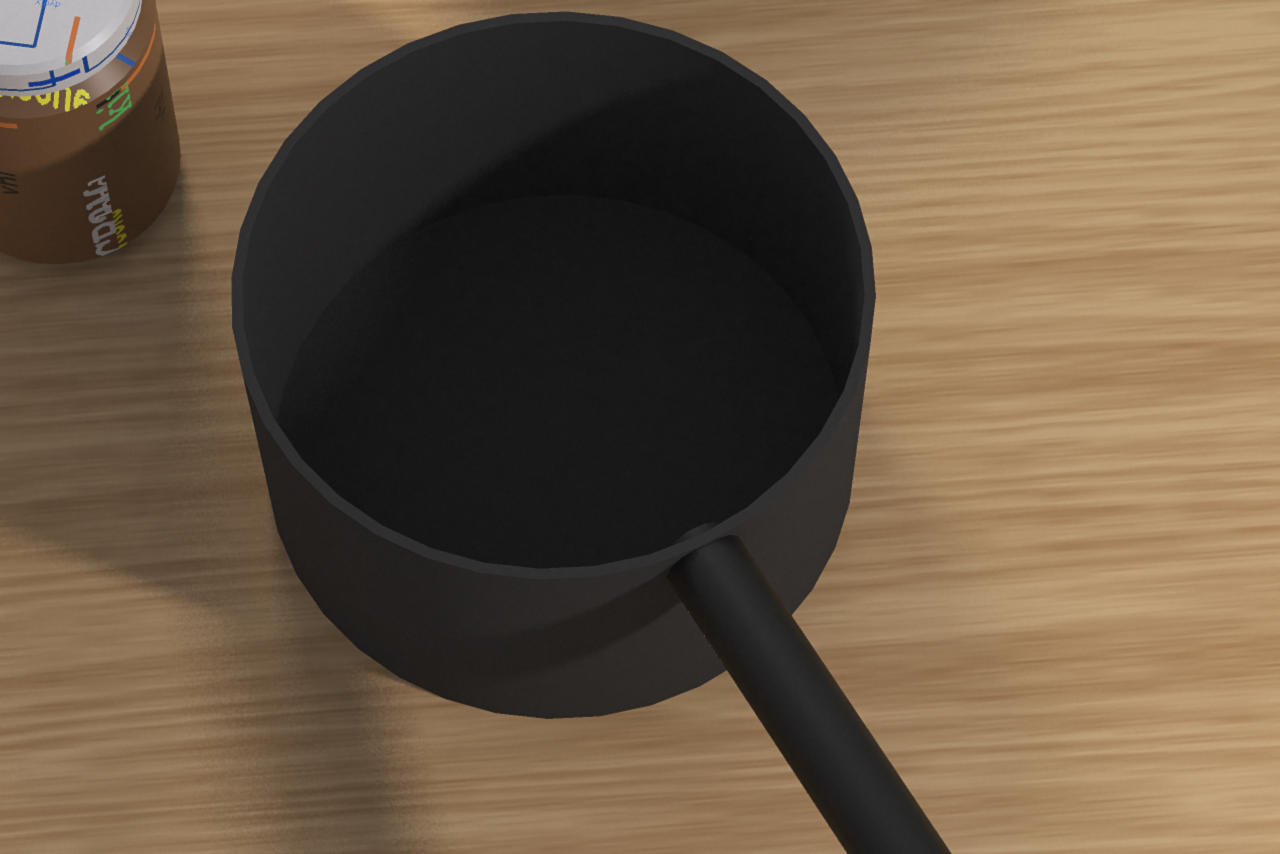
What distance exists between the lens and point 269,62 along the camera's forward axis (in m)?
1.487

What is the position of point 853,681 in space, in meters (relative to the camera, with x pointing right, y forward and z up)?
(0.058, 1.396, -0.070)

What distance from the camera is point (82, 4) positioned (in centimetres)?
137.0

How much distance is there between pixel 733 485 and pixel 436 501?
0.271 feet

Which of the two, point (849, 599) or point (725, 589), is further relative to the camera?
point (849, 599)

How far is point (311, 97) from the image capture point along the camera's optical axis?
148.1 centimetres

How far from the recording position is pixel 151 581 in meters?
1.411

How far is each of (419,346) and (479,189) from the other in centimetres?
4.9

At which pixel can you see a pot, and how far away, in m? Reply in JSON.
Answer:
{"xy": [571, 381], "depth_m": 1.434}

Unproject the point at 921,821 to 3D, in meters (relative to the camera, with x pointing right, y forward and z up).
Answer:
(0.069, 1.258, -0.097)

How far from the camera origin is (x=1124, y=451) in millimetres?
1428

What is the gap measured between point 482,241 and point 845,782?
25.5 centimetres

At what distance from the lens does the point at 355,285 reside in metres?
1.448

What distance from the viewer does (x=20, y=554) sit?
55.72 inches

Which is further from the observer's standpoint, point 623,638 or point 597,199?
point 597,199

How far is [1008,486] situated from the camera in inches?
56.02

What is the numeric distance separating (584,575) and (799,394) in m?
0.146
